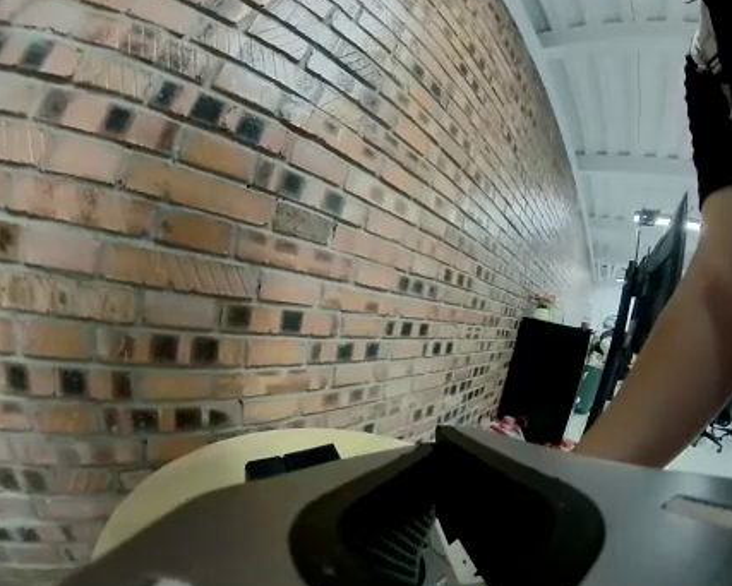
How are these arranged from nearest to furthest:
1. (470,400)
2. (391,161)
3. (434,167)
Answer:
1. (391,161)
2. (434,167)
3. (470,400)

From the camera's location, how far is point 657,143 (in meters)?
1.370

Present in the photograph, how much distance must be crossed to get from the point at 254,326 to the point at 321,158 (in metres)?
0.335

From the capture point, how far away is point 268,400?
502mm

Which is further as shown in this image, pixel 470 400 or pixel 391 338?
pixel 470 400

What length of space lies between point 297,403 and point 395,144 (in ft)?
2.073

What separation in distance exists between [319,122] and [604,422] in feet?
2.051

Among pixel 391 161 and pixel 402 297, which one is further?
pixel 402 297

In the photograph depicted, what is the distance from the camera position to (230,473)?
1.169 ft

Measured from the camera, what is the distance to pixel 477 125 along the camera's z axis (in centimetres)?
77.4

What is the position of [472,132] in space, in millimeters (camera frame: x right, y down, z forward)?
(336, -563, 761)

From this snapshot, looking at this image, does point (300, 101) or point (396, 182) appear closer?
point (300, 101)

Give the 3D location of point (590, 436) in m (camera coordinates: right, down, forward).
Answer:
(0.192, 0.131, 0.154)

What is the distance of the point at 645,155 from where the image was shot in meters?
1.601

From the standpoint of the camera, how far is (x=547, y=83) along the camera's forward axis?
1.174m

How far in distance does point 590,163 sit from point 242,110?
341.4 centimetres

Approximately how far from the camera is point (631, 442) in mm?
123

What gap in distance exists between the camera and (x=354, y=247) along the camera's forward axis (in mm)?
571

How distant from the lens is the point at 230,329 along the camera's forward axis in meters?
0.444

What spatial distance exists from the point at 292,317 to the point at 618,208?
4.611m

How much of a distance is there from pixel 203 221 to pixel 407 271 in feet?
1.555

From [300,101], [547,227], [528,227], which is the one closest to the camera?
[300,101]

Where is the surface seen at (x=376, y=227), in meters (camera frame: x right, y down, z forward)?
(0.021, -0.154, 0.600)
